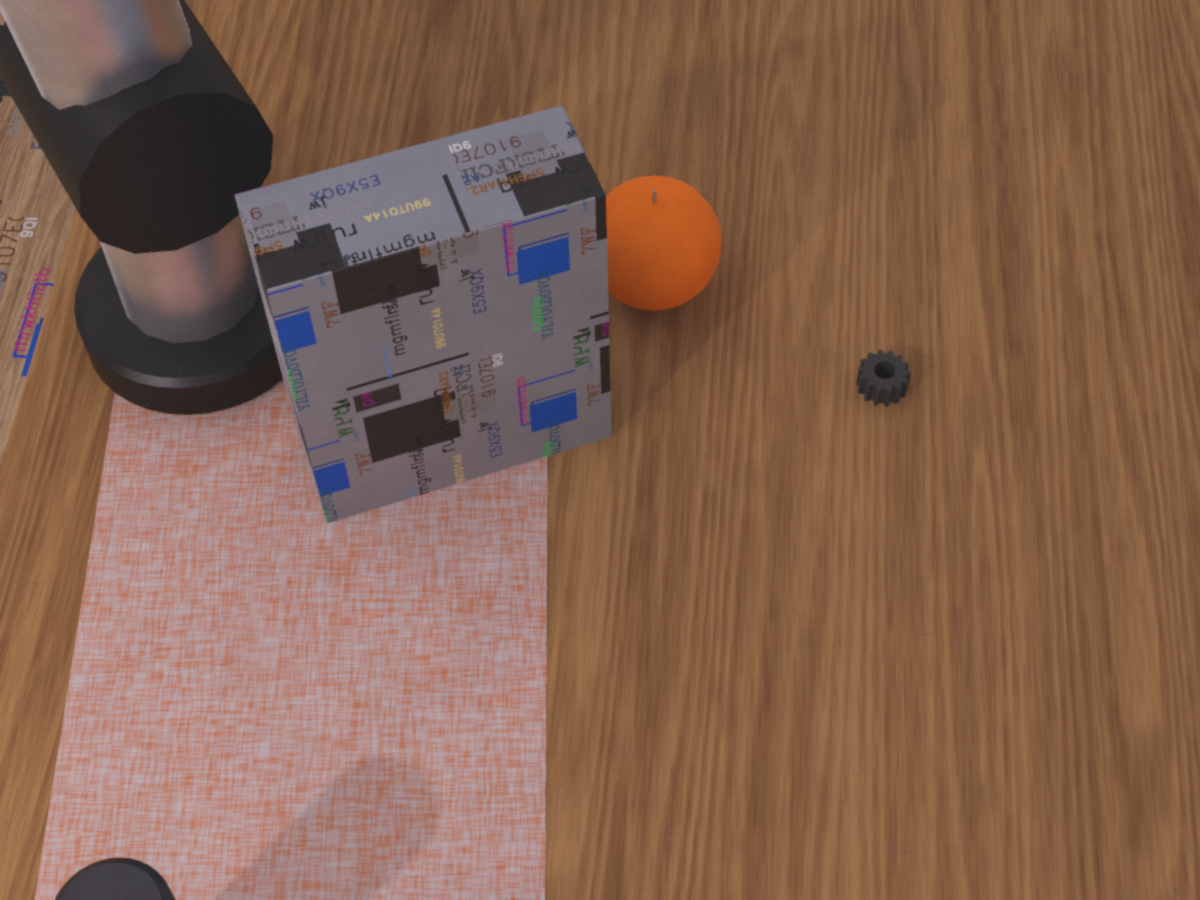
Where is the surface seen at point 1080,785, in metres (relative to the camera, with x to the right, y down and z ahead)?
(0.246, 0.171, 0.984)

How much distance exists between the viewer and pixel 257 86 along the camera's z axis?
1268 millimetres

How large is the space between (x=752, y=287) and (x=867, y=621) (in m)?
0.236

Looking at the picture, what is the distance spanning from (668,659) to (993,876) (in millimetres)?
201

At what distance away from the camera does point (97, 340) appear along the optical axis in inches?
43.65

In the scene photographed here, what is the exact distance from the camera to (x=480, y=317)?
3.201ft

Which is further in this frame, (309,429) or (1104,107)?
(1104,107)

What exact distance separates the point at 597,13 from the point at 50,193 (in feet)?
3.606

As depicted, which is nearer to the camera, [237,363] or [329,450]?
[329,450]

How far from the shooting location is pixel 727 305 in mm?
1160

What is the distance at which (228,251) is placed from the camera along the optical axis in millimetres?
1070

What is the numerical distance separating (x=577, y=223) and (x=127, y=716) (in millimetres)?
354

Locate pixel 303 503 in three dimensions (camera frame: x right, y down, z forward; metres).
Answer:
(-0.167, 0.030, 1.086)

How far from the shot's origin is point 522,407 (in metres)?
1.052

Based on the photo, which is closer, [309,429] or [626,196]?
[309,429]

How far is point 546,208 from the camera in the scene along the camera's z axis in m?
0.928

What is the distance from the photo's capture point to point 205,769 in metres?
0.997
